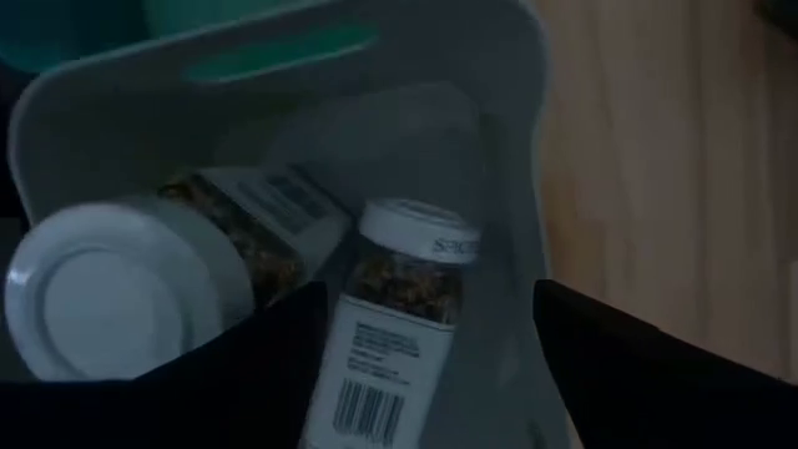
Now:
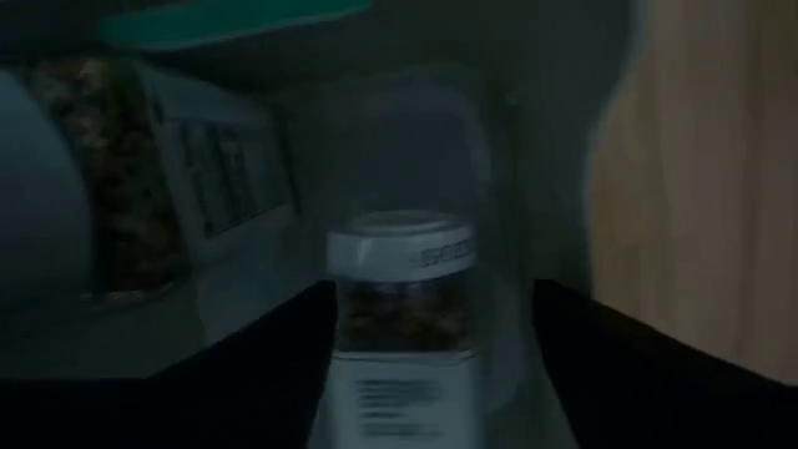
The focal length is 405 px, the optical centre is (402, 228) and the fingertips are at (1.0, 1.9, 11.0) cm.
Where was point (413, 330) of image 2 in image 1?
[411, 299]
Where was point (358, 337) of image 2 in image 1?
[366, 291]
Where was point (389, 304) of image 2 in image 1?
[397, 271]
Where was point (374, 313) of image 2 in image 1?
[383, 275]
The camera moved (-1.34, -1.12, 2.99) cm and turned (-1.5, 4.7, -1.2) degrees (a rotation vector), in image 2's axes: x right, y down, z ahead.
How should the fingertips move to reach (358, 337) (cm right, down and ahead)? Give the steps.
Match in image 1: (366, 291)
Lens distortion: small
With the camera's turn undone = (366, 291) rotated by (1.5, -4.7, 1.2) degrees = (331, 280)
Parallax in y = 280 - 337 = -57 px
Pixels from centre = 280 - 228 = 52 px
Depth = (focal length * move down - pixels from centre * move ahead) / parallax = (405 * (-1.12) - 52 * 2.99) / (-57) = (-453.6 - 155.48) / (-57) = -609.08 / (-57) = 10.7 cm
Right of the camera = (x - centre x) * depth / focal length = (358 - 402) * 10.7 / 405 = -1.2 cm
Down from the camera = (y - centre y) * depth / focal length = (337 - 228) * 10.7 / 405 = 2.9 cm
From the fingertips = (right, down, depth) - fingertips = (-1.2, 2.9, 10.7) - (1.0, 1.9, 11.0) = (-2.2, 1.0, -0.3) cm
Between the fingers? maybe
